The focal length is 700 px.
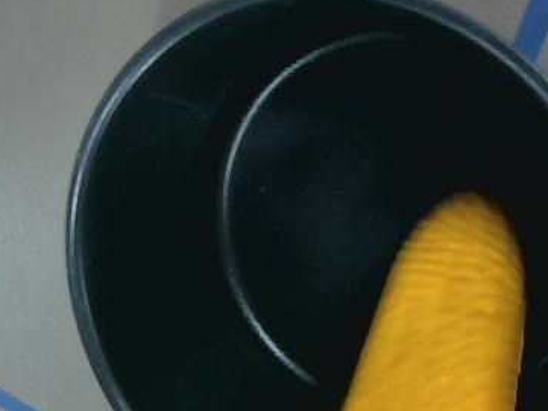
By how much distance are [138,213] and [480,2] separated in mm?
145

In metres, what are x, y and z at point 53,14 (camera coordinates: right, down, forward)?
(-0.100, -0.087, 0.324)

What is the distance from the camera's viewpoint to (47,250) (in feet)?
1.154

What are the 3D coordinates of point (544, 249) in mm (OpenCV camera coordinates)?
(94, 15, 239)

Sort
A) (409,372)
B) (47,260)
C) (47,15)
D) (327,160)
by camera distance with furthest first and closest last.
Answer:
(47,260), (47,15), (327,160), (409,372)

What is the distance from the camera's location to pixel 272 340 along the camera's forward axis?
0.932 feet

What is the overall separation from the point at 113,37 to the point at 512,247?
193 mm

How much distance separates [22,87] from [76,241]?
12.7cm

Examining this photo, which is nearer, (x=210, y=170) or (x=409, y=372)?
(x=409, y=372)

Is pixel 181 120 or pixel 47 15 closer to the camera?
pixel 181 120

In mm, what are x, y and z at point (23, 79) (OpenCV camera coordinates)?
(-118, -60, 338)

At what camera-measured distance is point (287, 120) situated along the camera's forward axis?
0.880ft

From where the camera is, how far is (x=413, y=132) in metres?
0.250

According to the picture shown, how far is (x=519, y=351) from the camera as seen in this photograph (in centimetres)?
21.6

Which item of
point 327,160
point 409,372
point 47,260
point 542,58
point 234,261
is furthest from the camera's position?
point 47,260

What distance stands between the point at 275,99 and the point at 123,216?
7.1 centimetres

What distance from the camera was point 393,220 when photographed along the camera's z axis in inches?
10.23

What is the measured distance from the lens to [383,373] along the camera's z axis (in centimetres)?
21.2

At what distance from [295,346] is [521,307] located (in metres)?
0.095

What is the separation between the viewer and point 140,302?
26.5 centimetres

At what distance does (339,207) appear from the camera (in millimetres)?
267

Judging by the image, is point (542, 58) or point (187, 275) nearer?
point (542, 58)

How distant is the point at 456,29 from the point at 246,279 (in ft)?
0.484
